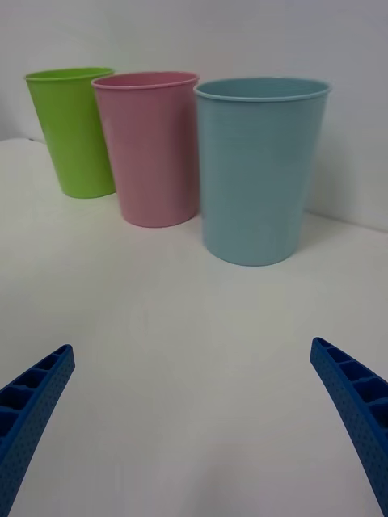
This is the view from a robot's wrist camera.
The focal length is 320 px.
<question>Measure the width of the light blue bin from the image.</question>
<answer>Around 0.142 m</answer>
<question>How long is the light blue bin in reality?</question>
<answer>Around 0.267 m</answer>
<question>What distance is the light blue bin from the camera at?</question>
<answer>Around 0.370 m</answer>
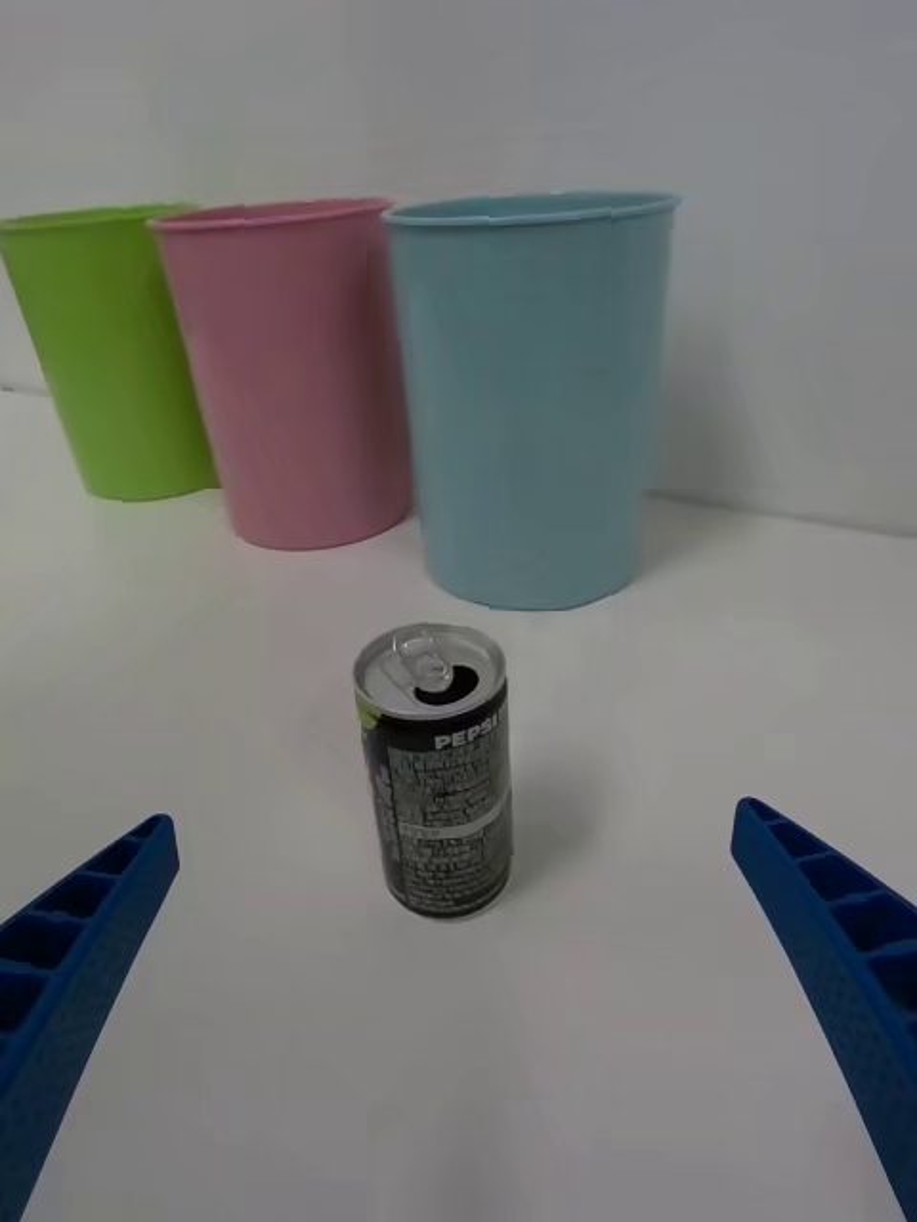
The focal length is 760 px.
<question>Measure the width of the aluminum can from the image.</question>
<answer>Around 0.049 m</answer>
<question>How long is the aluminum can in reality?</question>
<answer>Around 0.113 m</answer>
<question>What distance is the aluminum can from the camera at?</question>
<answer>Around 0.247 m</answer>
